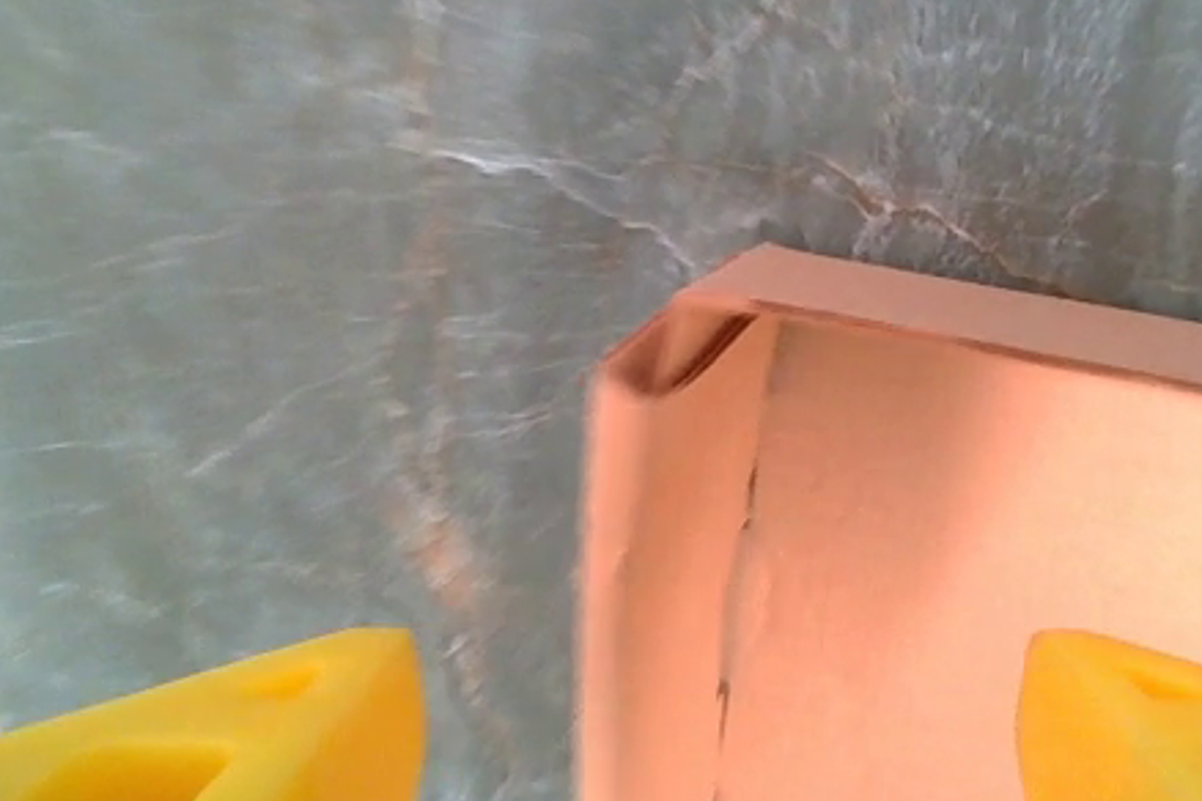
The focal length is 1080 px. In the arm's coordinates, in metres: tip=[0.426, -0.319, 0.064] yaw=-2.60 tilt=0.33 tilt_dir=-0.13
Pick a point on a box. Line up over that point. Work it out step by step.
Box: at (865, 475)
Going straight down, the gripper lands at: (816, 460)
Gap right in the image: about 0.007 m
Gap up in the image: about -0.002 m
Image right, in the arm's axes = (cos(yaw), sin(yaw)) = (cos(-2.60), sin(-2.60)) = (-0.857, -0.516)
Image up, in the arm's axes = (-sin(yaw), cos(yaw)) = (0.516, -0.857)
Move = gap right * image right + gap up * image up = 0.007 * (-0.857, -0.516) + (-0.002) * (0.516, -0.857) = (-0.007, -0.002) m
Target = tip + move = (0.426, -0.319) + (-0.007, -0.002) = (0.419, -0.321) m
Distance to move = sqrt((-0.007)^2 + (-0.002)^2) = 0.007 m
Lined up to begin with (within 0.02 m)? 0.007 < 0.02, so yes
